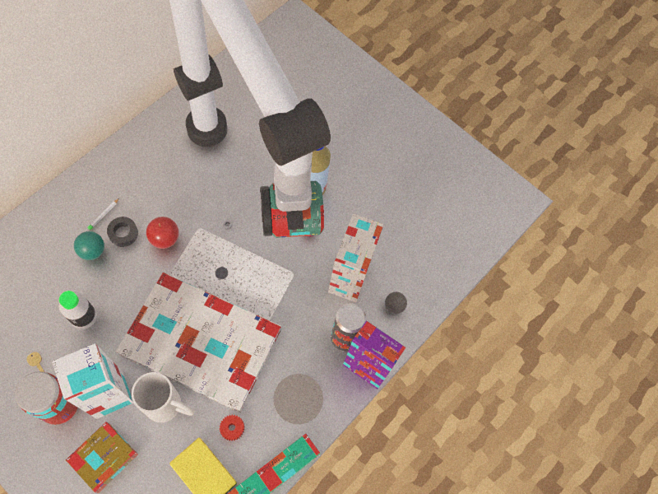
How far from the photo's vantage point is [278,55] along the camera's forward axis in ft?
5.002

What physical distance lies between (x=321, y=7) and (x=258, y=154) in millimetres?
1487

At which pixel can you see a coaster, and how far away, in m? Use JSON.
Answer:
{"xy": [298, 398], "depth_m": 1.226}

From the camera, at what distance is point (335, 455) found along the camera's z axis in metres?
2.031

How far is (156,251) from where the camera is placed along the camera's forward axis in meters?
1.322

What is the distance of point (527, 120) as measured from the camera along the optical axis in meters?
2.553

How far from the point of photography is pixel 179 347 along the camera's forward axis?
1224 millimetres

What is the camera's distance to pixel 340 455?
203.3cm

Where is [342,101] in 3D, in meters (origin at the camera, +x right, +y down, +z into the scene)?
(0.030, -0.320, 1.488)

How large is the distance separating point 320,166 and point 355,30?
156.0 centimetres

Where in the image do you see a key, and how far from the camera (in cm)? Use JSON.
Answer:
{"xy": [34, 361], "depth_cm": 122.0}

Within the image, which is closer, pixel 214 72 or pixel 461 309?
pixel 214 72

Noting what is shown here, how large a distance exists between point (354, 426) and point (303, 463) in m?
0.941

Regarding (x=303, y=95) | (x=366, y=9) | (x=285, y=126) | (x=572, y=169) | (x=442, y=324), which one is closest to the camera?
(x=285, y=126)

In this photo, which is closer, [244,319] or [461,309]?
[244,319]

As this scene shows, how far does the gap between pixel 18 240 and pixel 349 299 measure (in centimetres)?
65.3

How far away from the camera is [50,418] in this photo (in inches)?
44.27

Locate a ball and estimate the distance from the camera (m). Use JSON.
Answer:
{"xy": [396, 302], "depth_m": 1.271}

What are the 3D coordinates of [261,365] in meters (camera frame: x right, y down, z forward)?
(-0.123, 0.215, 1.221)

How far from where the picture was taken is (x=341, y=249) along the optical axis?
1.170m
